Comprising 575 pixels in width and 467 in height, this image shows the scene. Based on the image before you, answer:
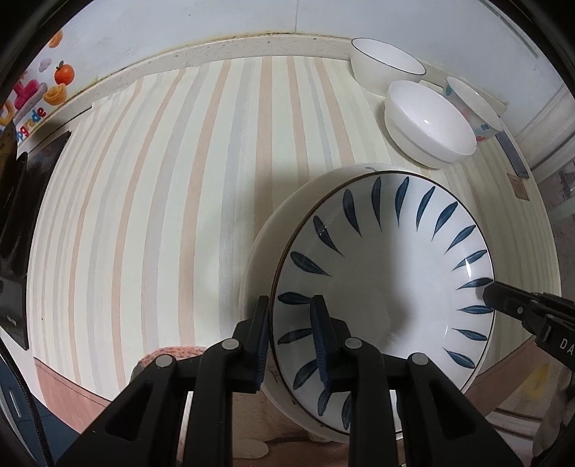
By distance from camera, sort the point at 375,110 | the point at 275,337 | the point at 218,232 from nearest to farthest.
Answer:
the point at 275,337 < the point at 218,232 < the point at 375,110

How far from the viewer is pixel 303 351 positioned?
115 millimetres

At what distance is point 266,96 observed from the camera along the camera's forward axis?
0.225 metres

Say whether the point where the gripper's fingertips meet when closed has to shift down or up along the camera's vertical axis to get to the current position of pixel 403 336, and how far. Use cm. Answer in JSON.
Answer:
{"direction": "down", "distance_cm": 4.0}

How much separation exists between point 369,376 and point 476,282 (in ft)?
0.500

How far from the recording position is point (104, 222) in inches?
6.73

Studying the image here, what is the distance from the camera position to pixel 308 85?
235 millimetres

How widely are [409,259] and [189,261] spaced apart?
17.7 centimetres

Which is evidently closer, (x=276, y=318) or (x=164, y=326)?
(x=276, y=318)

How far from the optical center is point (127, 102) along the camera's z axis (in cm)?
22.7

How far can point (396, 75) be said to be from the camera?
18.8cm

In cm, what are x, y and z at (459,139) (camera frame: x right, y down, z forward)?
(19.6, -12.0, 17.5)

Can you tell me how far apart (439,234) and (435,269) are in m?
0.030

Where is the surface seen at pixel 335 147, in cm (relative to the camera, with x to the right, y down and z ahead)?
(4.7, -9.7, 20.4)

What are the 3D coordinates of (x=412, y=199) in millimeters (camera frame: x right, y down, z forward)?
(93, -34, 145)

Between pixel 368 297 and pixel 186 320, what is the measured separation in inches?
5.55

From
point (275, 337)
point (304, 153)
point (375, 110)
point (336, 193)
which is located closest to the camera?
point (275, 337)

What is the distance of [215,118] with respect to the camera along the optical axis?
0.693 feet

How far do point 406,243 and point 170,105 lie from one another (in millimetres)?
320

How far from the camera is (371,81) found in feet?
0.720

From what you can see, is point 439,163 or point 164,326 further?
point 439,163

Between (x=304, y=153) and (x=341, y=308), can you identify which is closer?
(x=341, y=308)

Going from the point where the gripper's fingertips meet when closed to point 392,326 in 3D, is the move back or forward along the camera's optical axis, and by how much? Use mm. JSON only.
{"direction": "forward", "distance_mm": 20}

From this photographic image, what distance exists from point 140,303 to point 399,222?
221 millimetres

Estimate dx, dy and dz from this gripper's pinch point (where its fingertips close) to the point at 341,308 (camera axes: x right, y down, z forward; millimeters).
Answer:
(37, 10, 15)

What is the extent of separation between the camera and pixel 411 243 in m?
0.155

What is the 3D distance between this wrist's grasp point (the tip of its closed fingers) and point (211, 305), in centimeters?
6.6
